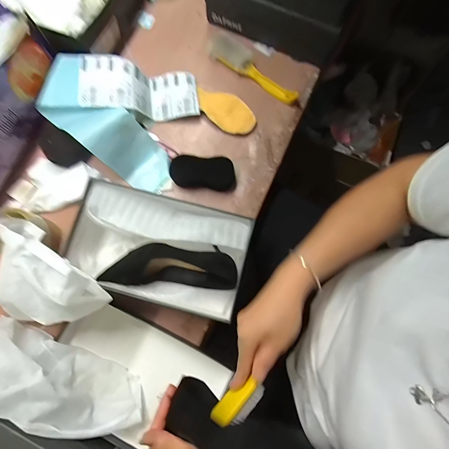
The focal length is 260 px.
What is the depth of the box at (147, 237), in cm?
47.1
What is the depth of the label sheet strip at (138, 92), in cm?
54.1
